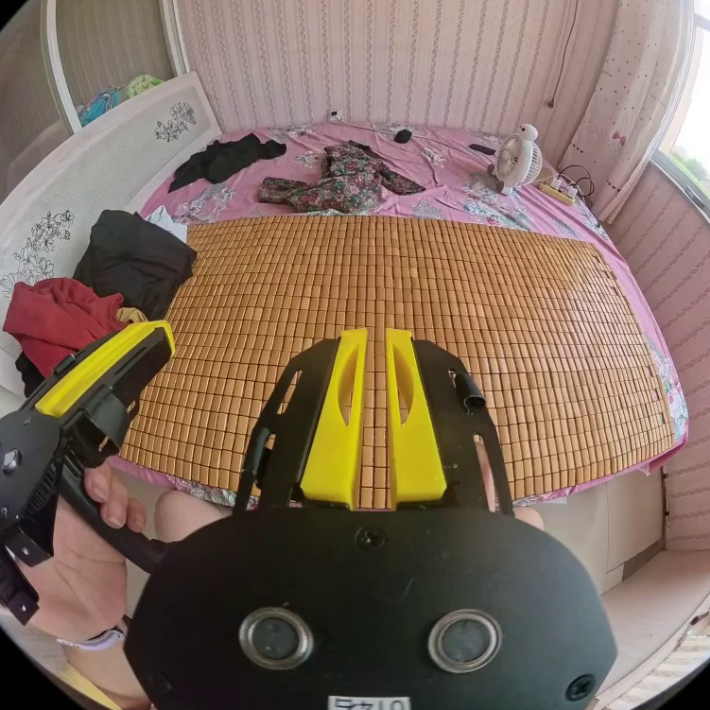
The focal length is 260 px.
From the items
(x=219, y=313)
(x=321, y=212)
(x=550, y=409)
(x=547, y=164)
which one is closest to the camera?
(x=550, y=409)

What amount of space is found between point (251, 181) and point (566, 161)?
7.015 feet

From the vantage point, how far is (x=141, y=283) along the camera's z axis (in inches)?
25.09

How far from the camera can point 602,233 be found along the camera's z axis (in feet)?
2.511

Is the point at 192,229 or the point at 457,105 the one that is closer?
the point at 192,229

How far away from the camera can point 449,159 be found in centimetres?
99.7

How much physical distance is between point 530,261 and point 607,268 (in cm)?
38.9

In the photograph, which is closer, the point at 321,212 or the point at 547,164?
the point at 321,212

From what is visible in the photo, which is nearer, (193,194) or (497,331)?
(497,331)

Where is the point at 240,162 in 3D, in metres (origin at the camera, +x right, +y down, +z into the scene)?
(-0.588, -0.935, 1.037)

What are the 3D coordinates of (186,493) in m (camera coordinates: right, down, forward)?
(-0.367, 0.305, 0.475)

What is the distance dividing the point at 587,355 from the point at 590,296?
24.5 cm

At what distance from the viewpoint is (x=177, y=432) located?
0.506 meters

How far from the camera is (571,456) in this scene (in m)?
0.439

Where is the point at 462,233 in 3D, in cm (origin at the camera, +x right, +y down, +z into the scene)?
(34.3, -38.2, 74.7)

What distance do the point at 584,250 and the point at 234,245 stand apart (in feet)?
4.138

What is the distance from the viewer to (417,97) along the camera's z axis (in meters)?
1.092

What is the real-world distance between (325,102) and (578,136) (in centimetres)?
177.1

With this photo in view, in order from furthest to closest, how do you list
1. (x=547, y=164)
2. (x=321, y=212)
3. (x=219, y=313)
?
(x=547, y=164)
(x=321, y=212)
(x=219, y=313)

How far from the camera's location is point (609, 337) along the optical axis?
1.831ft

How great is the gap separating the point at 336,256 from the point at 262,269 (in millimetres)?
213

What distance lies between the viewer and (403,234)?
0.748 m

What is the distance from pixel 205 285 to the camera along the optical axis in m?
0.687
